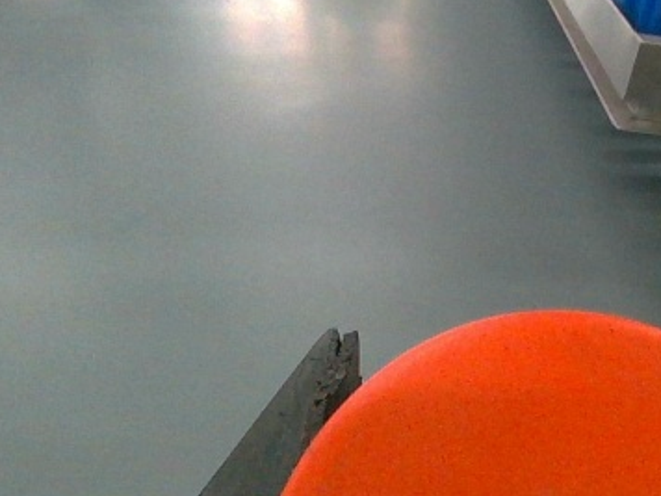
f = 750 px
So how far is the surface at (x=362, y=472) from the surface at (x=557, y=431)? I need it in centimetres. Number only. 1.7
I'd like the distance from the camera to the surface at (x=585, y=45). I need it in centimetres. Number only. 96.3
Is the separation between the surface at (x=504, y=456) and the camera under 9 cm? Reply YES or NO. YES
